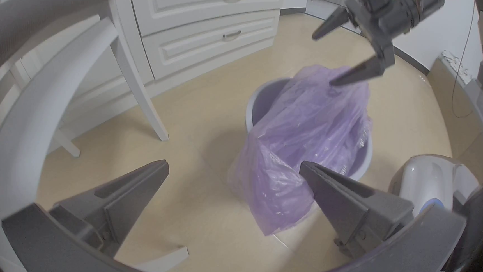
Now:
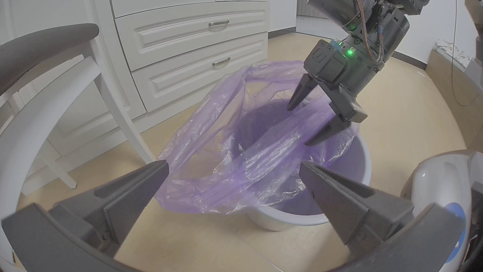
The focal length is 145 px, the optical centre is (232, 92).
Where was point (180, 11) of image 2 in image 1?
out of view
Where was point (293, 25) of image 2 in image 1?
[303, 6]
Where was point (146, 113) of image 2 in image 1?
[153, 80]
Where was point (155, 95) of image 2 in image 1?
[164, 62]
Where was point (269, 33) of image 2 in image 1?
[281, 11]
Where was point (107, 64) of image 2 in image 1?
[121, 27]
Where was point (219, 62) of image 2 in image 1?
[230, 34]
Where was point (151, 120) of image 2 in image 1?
[158, 88]
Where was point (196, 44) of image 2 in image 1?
[209, 13]
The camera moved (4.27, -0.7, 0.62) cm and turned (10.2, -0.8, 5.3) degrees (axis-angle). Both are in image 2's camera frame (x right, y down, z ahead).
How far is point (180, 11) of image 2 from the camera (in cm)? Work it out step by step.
Match in image 1: out of view, so can't triangulate
Depth by eye ~ 47.4 cm
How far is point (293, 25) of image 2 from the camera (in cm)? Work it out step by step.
Match in image 1: (303, 6)
Lens distortion: too large to triangulate
Depth by eye ~ 217.2 cm
